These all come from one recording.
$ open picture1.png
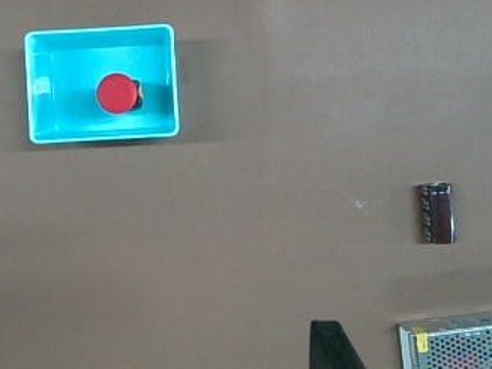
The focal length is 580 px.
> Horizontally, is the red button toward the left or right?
Left
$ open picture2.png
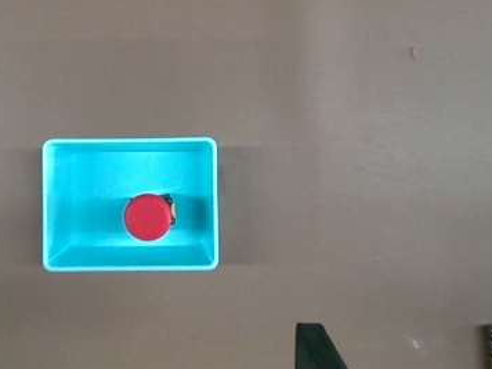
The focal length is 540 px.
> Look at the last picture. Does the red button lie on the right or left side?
Left
